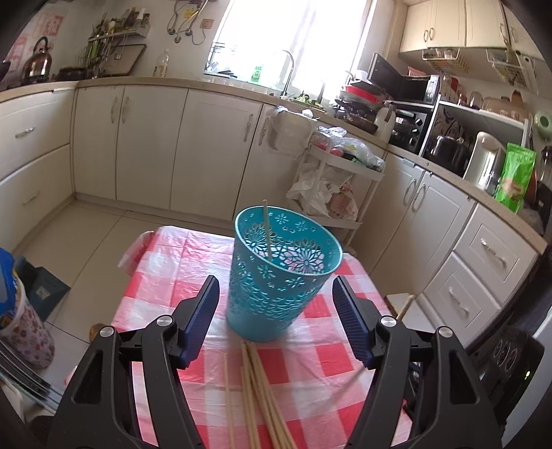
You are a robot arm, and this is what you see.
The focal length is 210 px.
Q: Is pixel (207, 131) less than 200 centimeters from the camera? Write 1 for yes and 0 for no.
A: 1
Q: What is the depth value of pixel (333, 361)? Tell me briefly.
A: I'd estimate 26.8 centimeters.
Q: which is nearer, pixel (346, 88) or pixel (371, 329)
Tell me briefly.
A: The closer one is pixel (371, 329).
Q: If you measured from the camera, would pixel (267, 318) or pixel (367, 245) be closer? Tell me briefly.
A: Closer: pixel (267, 318)
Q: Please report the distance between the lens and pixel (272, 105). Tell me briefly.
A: The depth is 89.6 centimeters.
